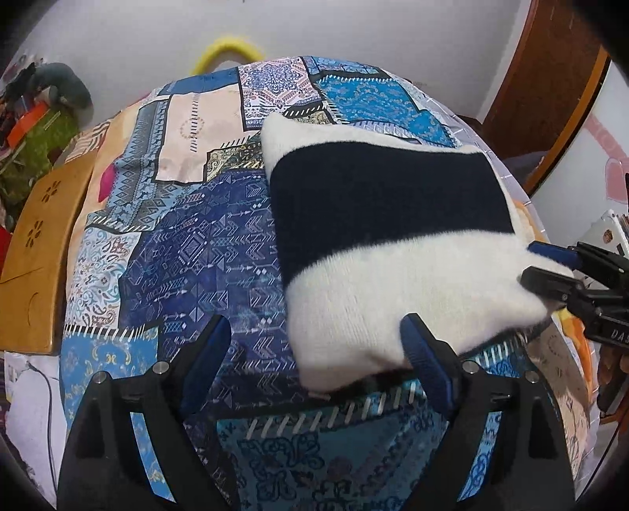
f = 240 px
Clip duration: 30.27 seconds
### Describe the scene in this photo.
A folded white knit item with a dark stripe lies on a bed or table covered in a blue patchwork cloth. Black gripper jaws reach in from the bottom edge, and another black gripper is at the right. A brown door stands in the upper right, and colourful items are piled at the left.

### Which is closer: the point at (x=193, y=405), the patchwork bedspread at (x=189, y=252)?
That's the point at (x=193, y=405).

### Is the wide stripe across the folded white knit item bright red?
No, it's dark navy.

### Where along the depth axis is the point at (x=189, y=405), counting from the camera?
It's roughly 6.1 cm from the lens.

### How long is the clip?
30.27 seconds

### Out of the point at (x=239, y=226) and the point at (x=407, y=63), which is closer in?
The point at (x=239, y=226), by the look of it.

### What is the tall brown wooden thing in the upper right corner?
A door

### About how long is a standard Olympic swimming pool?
50 metres

